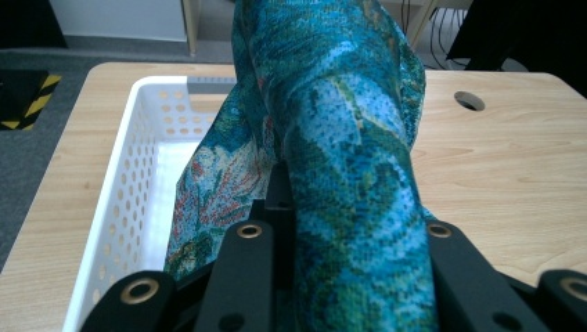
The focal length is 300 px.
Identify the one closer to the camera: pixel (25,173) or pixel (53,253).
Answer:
Pixel (53,253)
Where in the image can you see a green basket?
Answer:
No green basket visible
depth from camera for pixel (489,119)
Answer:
44.3 centimeters
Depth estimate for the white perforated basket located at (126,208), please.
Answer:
21.8 centimeters
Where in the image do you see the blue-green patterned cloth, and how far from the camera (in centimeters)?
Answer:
(332,125), 7.0 centimeters
